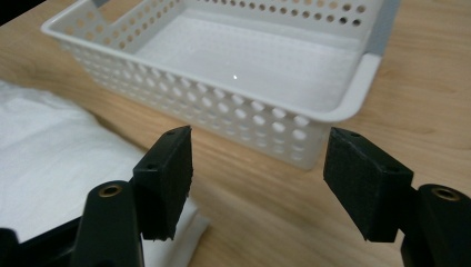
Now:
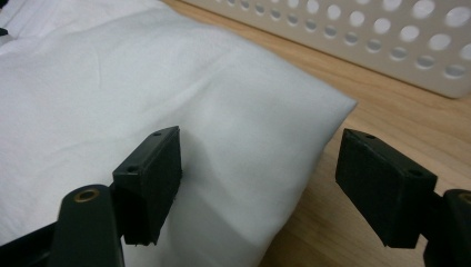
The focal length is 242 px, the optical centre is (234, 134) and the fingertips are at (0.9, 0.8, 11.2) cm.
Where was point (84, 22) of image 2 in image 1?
[1, 140]
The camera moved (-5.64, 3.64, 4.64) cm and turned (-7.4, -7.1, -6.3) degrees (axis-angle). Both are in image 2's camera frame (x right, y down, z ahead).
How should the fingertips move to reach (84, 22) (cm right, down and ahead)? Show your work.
Match in image 1: (1, 140)
Lens distortion: small
With the camera's turn undone = (1, 140) rotated by (7.4, 7.1, 6.3) degrees = (53, 88)
Parallax in y = 88 − 22 = 66 px
Pixels from centre = 88 − 134 = -46 px
Depth = (focal length × move down − pixels from centre × move ahead) / parallax = (242 × 3.64 − (-46) × 4.64) / 66 = (880.88 − (-213.44)) / 66 = 1094.32 / 66 = 16.6 cm
Right of the camera = (x − centre x) × depth / focal length = (84 − 234) × 16.6 / 242 = -10.3 cm
Down from the camera = (y − centre y) × depth / focal length = (22 − 134) × 16.6 / 242 = -7.7 cm
Offset = (right, down, depth) − fingertips = (-10.3, -7.7, 16.6) − (0.9, 0.8, 11.2) = (-11.2, -8.5, 5.4) cm
Between the fingers? no
